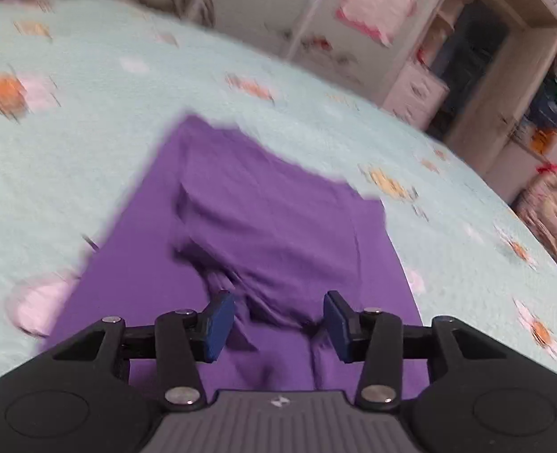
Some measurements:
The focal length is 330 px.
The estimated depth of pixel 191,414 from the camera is 0.057m.
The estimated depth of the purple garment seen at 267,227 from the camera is 0.259m.
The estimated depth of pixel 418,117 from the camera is 2.177m.
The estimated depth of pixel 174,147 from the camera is 0.306m.
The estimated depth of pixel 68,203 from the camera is 0.197m.
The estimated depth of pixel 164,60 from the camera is 0.560m.
